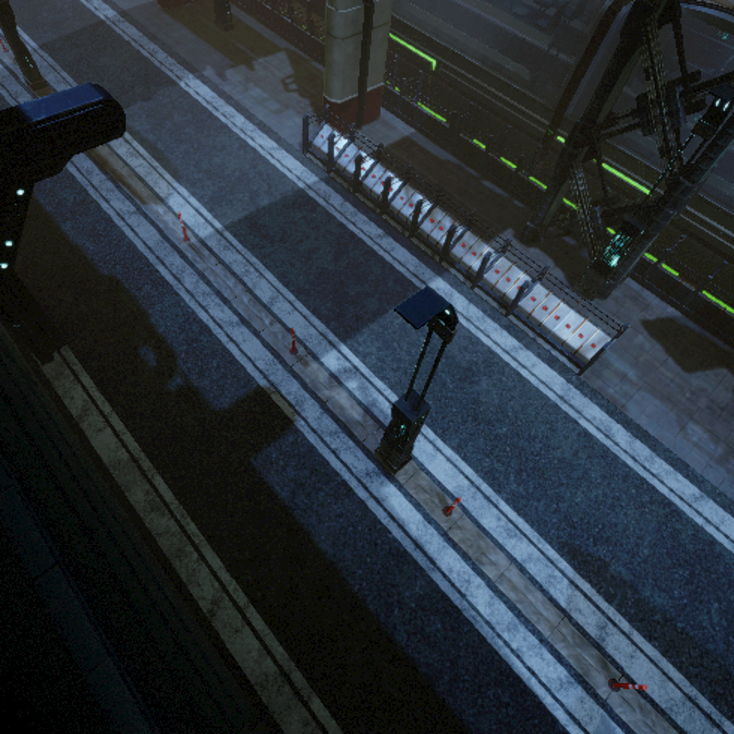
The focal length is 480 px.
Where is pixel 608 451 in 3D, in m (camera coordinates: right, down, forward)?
(5.40, 1.91, 10.93)

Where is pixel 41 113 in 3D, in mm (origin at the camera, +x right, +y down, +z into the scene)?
(-5192, -4025, 7491)

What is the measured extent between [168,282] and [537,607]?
36.5 feet

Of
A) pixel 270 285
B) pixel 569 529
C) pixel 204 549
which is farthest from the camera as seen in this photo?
pixel 270 285

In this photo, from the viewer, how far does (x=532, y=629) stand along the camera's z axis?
348 inches

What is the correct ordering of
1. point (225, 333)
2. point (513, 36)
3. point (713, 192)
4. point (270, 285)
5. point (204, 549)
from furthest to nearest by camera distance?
point (513, 36), point (713, 192), point (270, 285), point (225, 333), point (204, 549)

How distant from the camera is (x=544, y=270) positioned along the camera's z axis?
39.6 ft

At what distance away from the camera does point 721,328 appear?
42.3 feet

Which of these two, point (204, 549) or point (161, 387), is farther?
point (161, 387)

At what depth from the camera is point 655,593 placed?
30.8ft

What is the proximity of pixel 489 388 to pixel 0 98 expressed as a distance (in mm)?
18158

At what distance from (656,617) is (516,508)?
3098mm

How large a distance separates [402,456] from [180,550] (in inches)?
180

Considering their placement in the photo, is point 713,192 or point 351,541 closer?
point 351,541

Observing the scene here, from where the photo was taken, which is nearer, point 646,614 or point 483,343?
point 646,614

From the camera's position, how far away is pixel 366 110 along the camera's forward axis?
52.9 feet

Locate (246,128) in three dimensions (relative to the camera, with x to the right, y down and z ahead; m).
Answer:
(-4.06, -7.95, 15.95)

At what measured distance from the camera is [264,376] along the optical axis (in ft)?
36.2

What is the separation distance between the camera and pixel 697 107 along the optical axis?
10144mm

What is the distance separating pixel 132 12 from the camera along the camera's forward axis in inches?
758

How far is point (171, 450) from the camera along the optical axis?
9.88m

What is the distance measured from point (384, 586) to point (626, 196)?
41.7 feet

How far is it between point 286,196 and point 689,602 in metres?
13.9
